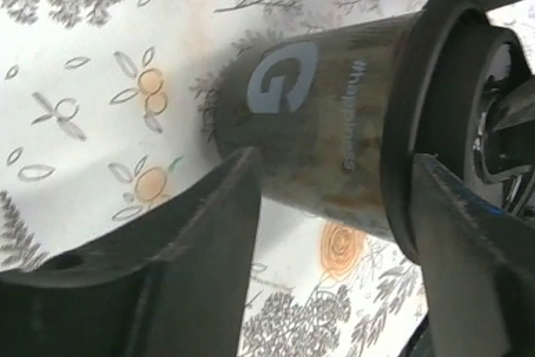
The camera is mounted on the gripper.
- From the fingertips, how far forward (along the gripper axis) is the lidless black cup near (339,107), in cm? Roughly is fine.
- Around 2 cm.
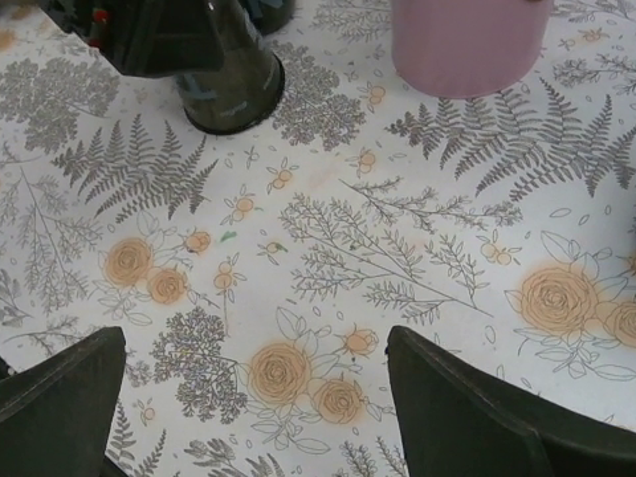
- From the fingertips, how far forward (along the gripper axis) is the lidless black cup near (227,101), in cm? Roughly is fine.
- Around 27 cm.
